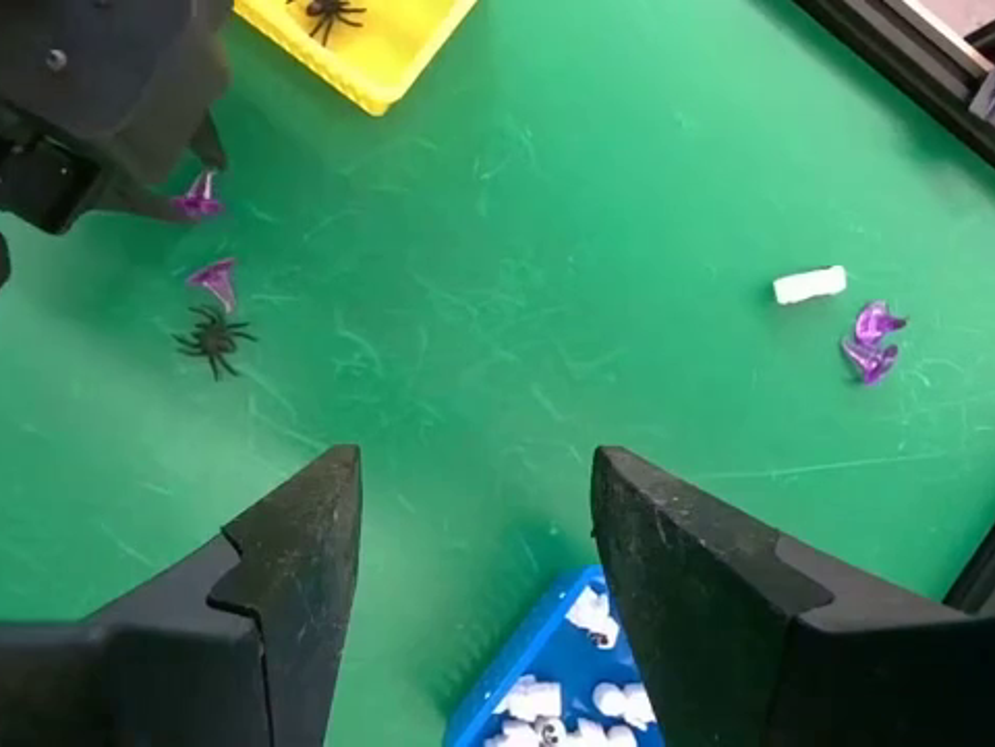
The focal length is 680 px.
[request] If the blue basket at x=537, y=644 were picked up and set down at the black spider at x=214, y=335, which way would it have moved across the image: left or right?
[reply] left
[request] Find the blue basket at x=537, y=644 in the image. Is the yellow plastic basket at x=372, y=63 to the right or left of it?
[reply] left
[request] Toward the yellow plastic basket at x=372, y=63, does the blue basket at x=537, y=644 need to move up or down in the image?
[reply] up
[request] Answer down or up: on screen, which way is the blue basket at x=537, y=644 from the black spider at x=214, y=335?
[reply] down
